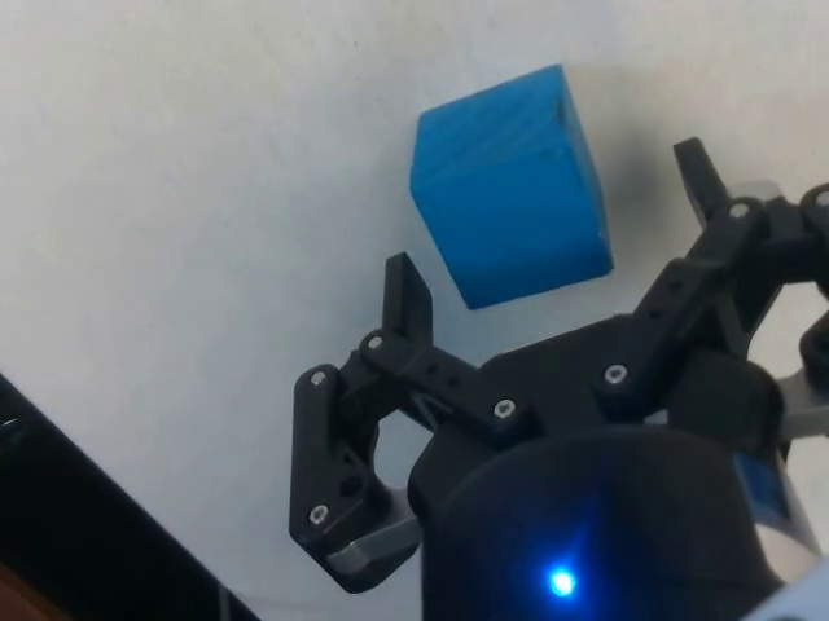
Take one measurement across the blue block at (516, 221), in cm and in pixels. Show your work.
Actual span ≈ 6.6 cm
Opposite edges: (474, 95), (540, 291)
Span in the image = √((540 - 474)² + (291 - 95)²) = 207 px
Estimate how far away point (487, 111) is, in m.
0.24
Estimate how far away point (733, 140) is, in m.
0.26
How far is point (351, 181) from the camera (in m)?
0.28
